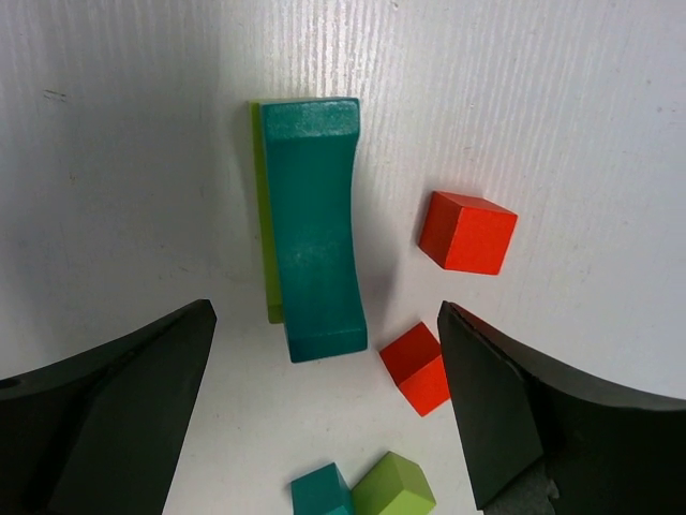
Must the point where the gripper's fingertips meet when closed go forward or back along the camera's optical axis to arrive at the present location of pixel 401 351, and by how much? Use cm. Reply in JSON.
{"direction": "forward", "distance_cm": 3.9}

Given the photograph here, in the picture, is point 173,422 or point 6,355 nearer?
point 173,422

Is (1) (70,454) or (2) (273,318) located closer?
(1) (70,454)

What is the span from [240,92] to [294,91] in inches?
0.72

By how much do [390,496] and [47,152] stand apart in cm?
20.4

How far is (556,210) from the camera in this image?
187 mm

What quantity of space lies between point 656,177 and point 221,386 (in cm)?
21.9

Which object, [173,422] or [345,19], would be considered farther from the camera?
[345,19]

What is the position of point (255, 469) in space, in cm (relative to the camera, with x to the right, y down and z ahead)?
(-4.4, 10.2, 20.7)

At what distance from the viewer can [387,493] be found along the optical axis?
0.21 m

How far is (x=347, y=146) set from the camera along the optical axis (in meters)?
0.11

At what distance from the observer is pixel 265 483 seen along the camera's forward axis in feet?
0.70

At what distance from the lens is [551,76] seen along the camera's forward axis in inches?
6.39

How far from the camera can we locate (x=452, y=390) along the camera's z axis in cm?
13.3

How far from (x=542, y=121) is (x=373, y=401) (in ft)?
0.48

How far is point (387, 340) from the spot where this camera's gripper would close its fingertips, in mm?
55

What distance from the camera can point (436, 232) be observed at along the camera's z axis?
165 mm

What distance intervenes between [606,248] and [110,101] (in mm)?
218

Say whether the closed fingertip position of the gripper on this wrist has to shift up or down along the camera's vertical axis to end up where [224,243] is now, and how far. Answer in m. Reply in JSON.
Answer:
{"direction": "up", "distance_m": 0.025}

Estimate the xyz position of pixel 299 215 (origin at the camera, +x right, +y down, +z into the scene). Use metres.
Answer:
(-0.013, -0.014, 0.124)

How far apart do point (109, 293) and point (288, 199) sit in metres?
0.09

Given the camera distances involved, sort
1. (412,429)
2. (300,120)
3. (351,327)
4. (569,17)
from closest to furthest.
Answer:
(300,120), (351,327), (569,17), (412,429)

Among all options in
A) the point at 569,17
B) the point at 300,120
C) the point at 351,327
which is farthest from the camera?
the point at 569,17

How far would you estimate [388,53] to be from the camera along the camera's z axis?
14.7cm

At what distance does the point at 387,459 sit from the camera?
0.724 feet

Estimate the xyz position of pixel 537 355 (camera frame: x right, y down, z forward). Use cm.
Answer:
(4.5, 2.1, 9.6)

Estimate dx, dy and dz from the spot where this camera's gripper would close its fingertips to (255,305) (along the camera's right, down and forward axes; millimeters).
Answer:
(-30, 0, 24)
